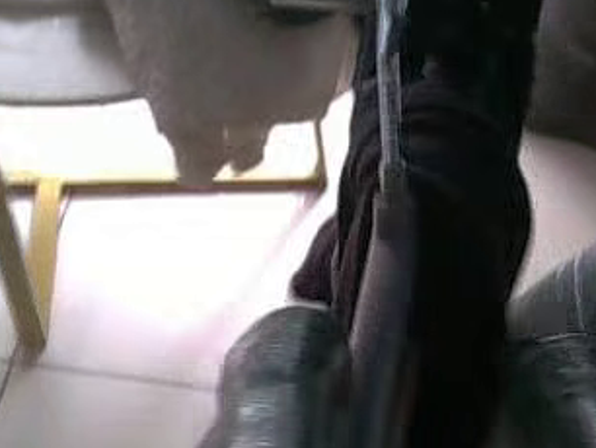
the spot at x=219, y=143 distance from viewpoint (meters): 0.604
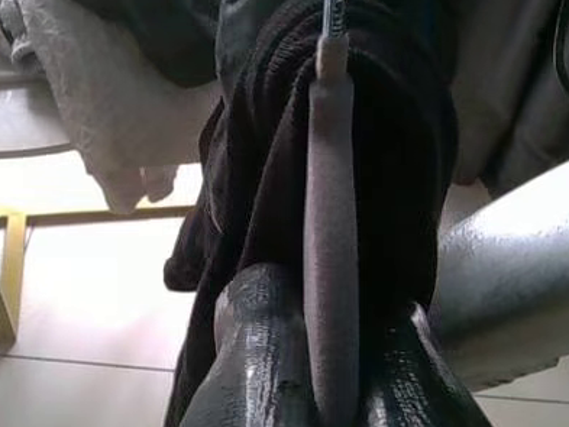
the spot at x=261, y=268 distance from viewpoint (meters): 0.082
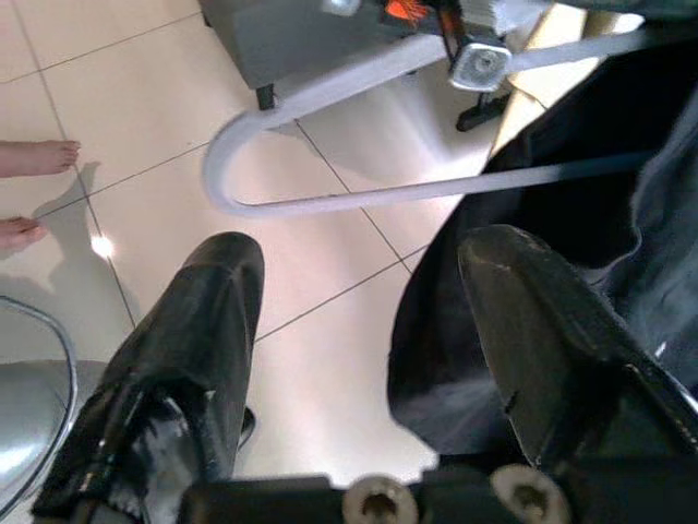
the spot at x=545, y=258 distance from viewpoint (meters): 0.077
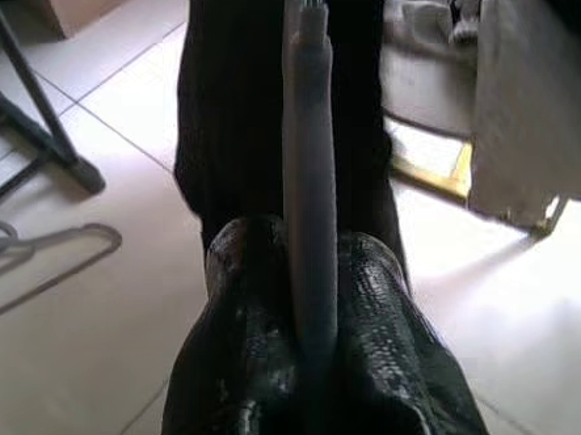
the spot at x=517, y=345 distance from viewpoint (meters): 0.849
